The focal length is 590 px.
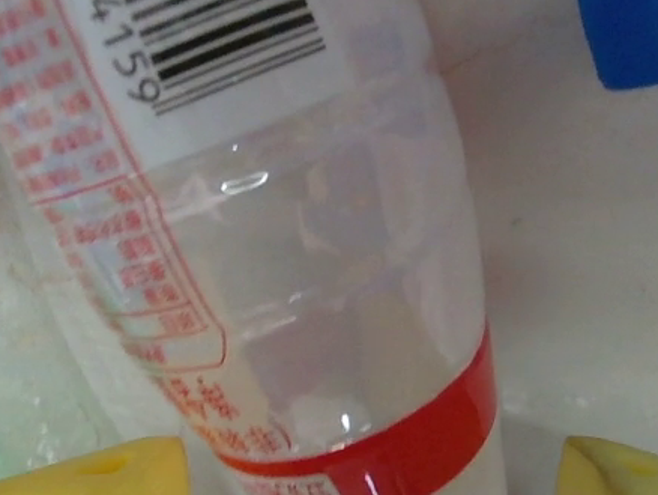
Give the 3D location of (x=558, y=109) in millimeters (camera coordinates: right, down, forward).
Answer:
(39, -23, 97)

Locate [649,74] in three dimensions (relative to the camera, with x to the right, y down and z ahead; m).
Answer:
(0.035, -0.019, 0.062)

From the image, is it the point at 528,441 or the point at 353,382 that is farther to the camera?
the point at 528,441

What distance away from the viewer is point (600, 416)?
0.360 ft

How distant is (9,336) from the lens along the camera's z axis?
0.139m

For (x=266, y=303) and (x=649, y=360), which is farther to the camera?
(x=649, y=360)

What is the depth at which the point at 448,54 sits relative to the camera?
0.099 meters

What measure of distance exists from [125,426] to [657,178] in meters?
0.123

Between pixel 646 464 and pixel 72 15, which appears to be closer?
pixel 72 15

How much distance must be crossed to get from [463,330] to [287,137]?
0.114 feet

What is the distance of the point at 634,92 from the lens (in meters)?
0.093

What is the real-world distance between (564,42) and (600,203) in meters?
0.028

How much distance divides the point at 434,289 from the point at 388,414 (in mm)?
16

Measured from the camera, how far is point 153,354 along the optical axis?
0.067m

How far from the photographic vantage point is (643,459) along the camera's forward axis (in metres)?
0.079

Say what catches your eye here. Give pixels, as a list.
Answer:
- clear bottle (340, 319)

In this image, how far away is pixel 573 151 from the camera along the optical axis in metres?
0.098

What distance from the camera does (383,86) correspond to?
0.200 feet
